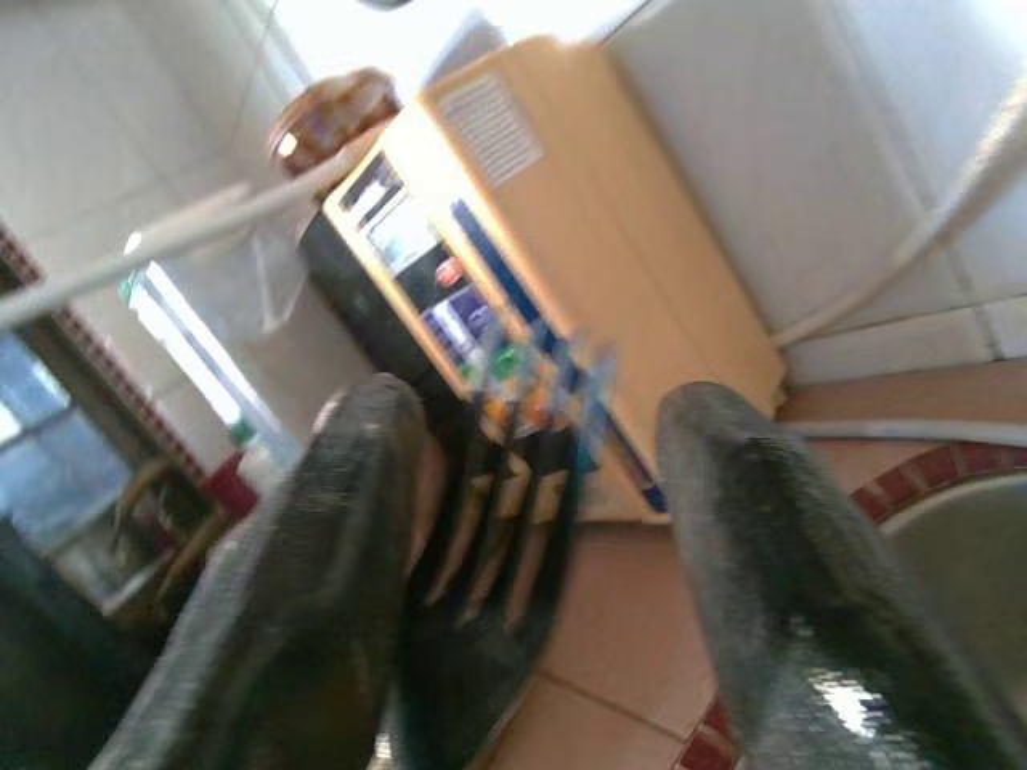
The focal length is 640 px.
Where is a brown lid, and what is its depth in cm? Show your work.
Location: (329, 113)
Edge pixels: (271, 156), (389, 75)
Apparent size = √((389 − 271)² + (156 − 75)²) = 143 px
True size ≈ 11.1 cm
Depth = focal length × true size / apparent size = 640 × 11.1 / 143 = 49.7 cm
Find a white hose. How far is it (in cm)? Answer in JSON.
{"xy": [926, 247], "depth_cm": 34.6}
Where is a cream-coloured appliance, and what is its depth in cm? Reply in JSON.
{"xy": [562, 271], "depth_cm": 33.6}
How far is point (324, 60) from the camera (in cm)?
65.0
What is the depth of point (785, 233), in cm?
40.5
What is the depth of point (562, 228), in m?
0.34
